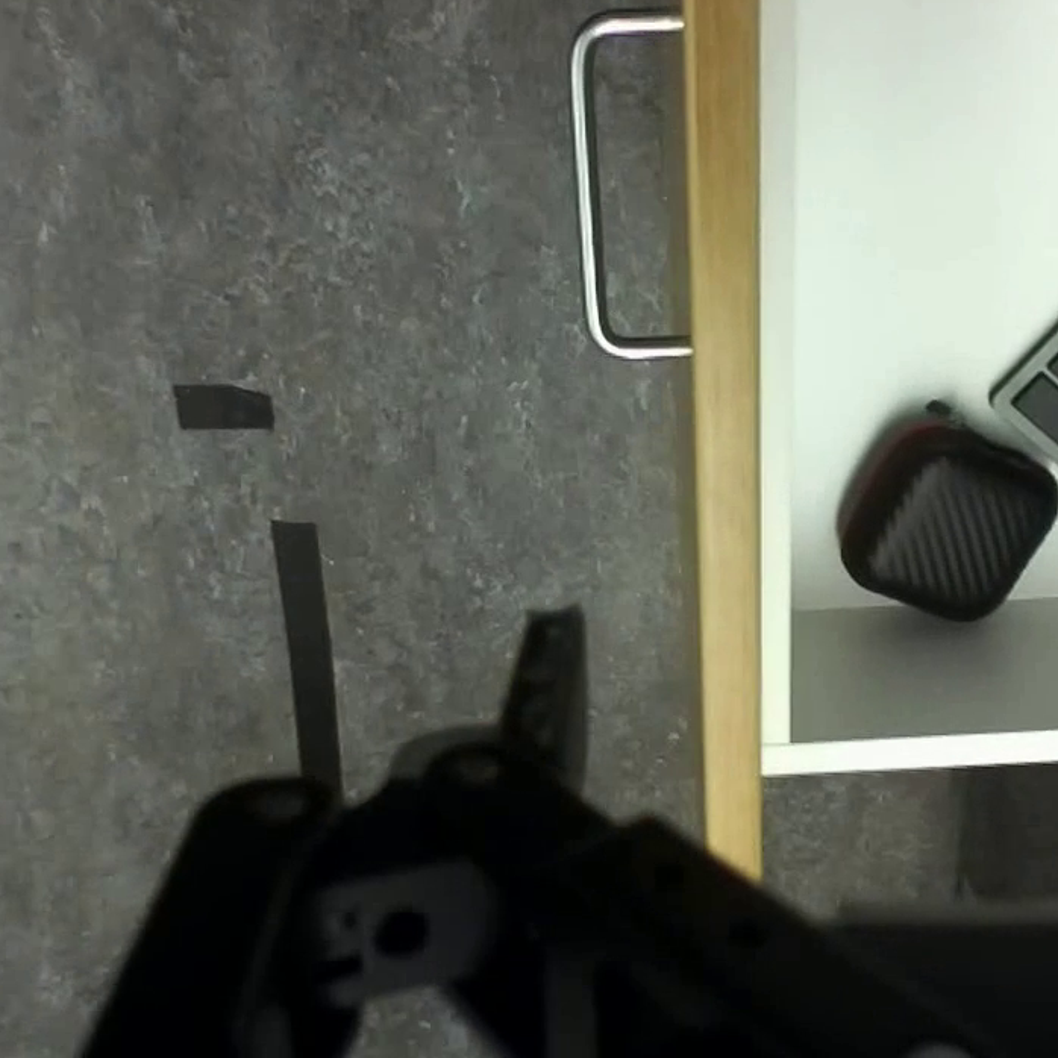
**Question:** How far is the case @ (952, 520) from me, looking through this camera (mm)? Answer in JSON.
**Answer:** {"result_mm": 413}

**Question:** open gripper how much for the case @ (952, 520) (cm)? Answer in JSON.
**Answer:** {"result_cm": 7.4}

